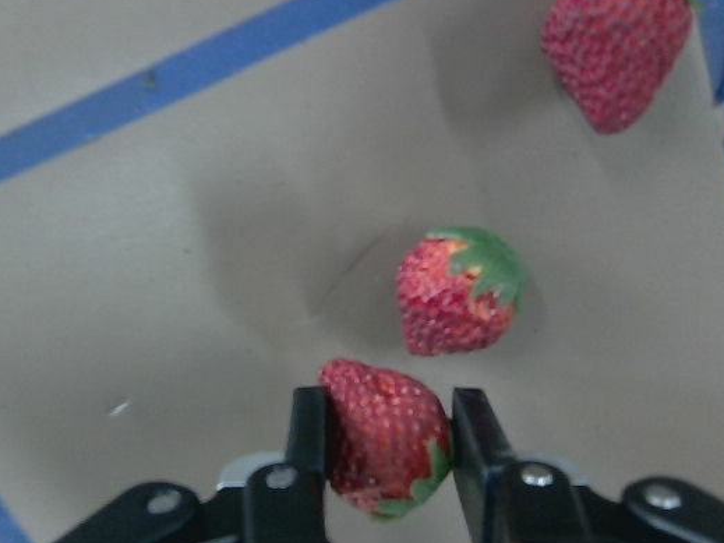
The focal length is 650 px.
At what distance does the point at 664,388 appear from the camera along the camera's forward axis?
0.198m

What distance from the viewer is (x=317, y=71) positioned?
158 mm

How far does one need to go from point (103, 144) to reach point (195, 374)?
0.066 m

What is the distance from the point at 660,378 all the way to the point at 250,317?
0.123m

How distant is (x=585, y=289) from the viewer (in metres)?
0.185

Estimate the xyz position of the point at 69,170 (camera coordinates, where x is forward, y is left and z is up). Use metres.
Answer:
(0.158, 0.072, 0.025)

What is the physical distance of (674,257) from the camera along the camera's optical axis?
186 millimetres

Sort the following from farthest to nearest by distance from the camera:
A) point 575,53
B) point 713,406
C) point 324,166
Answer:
point 713,406 → point 324,166 → point 575,53

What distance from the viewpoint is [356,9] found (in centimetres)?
15.5

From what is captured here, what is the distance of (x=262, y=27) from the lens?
15.4 centimetres

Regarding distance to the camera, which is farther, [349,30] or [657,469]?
[657,469]

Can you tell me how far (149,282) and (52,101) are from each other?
0.050 meters

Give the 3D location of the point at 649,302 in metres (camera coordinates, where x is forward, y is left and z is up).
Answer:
(0.189, -0.082, -0.009)

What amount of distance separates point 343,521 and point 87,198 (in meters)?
0.120

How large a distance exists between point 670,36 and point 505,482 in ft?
0.320

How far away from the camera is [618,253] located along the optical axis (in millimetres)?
183

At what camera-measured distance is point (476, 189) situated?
17.2 centimetres

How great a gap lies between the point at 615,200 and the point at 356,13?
0.279 ft

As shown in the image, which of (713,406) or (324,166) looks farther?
(713,406)

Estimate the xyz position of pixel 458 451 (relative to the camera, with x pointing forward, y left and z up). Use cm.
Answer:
(14.7, -2.2, -4.0)

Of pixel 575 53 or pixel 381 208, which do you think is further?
pixel 381 208

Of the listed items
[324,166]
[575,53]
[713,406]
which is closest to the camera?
[575,53]

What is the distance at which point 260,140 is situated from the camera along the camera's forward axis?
162 millimetres
